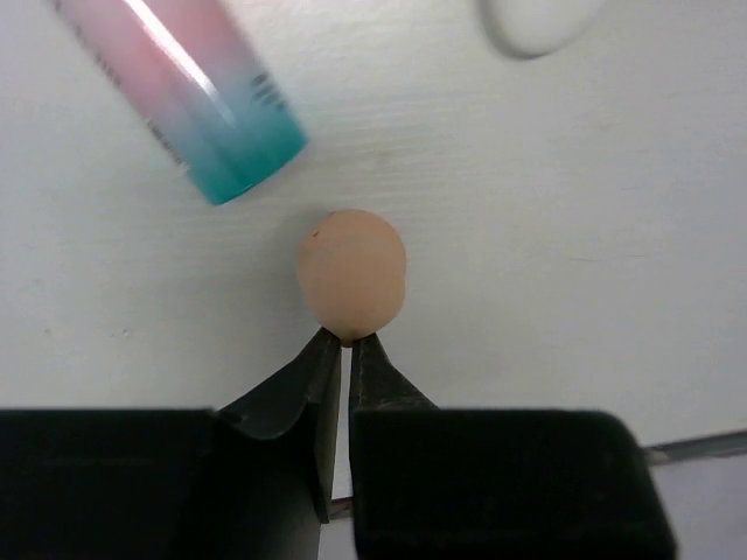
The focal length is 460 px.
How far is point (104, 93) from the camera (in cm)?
17.2
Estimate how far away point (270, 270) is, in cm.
21.1
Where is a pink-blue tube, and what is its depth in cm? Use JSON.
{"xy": [187, 82], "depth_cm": 14.0}
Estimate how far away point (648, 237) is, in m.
0.234
